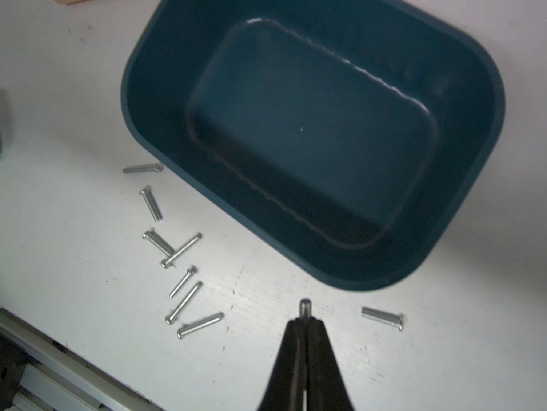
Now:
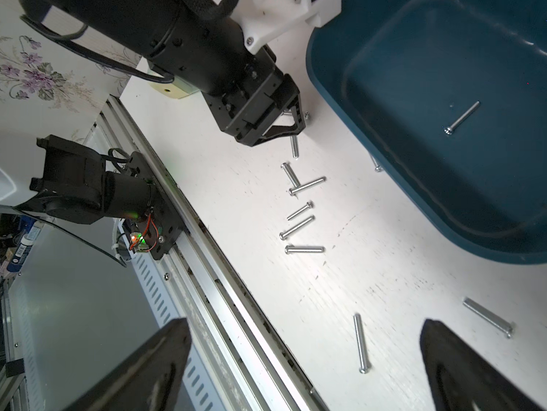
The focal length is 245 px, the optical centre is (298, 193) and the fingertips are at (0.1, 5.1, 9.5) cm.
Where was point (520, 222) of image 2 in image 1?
[383, 224]
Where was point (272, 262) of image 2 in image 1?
[168, 353]
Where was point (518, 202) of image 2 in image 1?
[376, 207]
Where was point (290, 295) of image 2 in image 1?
[200, 381]
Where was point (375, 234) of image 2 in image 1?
[269, 277]
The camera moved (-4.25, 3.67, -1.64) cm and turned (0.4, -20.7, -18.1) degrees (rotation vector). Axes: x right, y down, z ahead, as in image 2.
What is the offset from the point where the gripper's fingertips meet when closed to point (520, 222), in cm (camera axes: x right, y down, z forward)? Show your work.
Match in image 1: (383, 224)
Lens distortion: small
Without the rotation = (383, 224) rotated by (-0.4, 20.7, 18.1) degrees = (482, 279)
Parallax in y = 279 − 222 = 57 px
Pixels from centre = 279 − 193 = 86 px
Depth = (focal length × move down − pixels from centre × move ahead) / parallax = (245 × 3.67 − 86 × (-1.64)) / 57 = (899.15 − (-141.04)) / 57 = 1040.19 / 57 = 18.2 cm
Right of the camera ≈ 16.5 cm
Down from the camera ≈ 2.0 cm
From the fingertips = (right, down, depth) − fingertips = (16.5, 2.0, 18.2) − (0.1, 5.1, 9.5) = (16.4, -3.1, 8.7) cm
Between the fingers? no
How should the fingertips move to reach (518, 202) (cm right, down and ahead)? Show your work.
Match in image 1: (376, 207)
Lens distortion: small
Without the rotation = (376, 207) rotated by (-0.4, 20.7, 18.1) degrees = (479, 256)
Parallax in y = 256 − 202 = 54 px
Pixels from centre = 256 − 193 = 63 px
Depth = (focal length × move down − pixels from centre × move ahead) / parallax = (245 × 3.67 − 63 × (-1.64)) / 54 = (899.15 − (-103.32)) / 54 = 1002.47 / 54 = 18.6 cm
Right of the camera = (x − centre x) × depth / focal length = (518 − 298) × 18.6 / 245 = 16.7 cm
Down from the camera = (y − centre y) × depth / focal length = (202 − 193) × 18.6 / 245 = 0.7 cm
From the fingertips = (right, down, depth) − fingertips = (16.7, 0.7, 18.6) − (0.1, 5.1, 9.5) = (16.6, -4.4, 9.1) cm
Between the fingers? no
